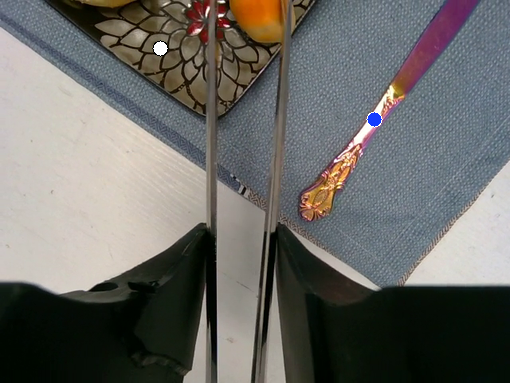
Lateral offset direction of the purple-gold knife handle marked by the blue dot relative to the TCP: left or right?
Right.
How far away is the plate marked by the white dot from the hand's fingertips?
Around 13.8 cm.
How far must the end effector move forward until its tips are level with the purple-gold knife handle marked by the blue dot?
Around 9.8 cm.
